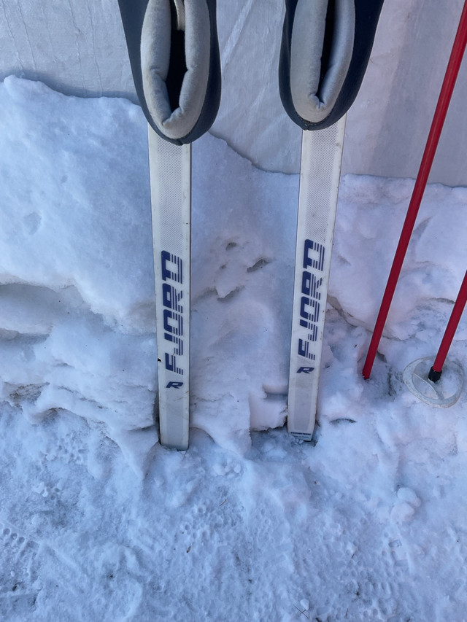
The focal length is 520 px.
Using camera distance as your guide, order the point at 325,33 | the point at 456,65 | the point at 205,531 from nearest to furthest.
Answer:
1. the point at 325,33
2. the point at 456,65
3. the point at 205,531

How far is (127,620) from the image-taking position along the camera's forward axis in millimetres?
952

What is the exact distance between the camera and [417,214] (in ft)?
3.70

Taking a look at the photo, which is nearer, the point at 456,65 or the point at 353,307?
the point at 456,65

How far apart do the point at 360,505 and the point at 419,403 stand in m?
0.26

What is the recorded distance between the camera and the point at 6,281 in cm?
106

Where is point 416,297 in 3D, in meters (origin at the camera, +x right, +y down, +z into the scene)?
(0.42, -0.03, 1.18)

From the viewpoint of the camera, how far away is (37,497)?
1.12m

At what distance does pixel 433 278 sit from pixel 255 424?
0.52 meters

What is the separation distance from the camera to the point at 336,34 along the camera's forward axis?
2.31 feet

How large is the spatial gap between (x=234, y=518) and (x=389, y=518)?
324 mm

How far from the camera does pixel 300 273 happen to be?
1031 mm

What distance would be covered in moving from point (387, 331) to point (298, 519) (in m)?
0.47

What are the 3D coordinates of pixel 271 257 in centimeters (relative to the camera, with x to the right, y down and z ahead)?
(8, -12, 114)

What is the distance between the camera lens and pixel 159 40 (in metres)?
0.69

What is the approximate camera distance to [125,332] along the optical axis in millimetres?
1110

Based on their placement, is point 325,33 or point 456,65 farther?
point 456,65

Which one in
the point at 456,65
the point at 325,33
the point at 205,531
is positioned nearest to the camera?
the point at 325,33

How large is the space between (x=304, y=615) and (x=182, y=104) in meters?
0.91

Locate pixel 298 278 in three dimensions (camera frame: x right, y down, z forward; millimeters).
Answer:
(131, -64, 1037)

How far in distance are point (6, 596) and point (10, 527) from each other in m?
0.13

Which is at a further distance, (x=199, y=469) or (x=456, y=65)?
(x=199, y=469)

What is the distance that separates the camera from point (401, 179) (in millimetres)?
1125
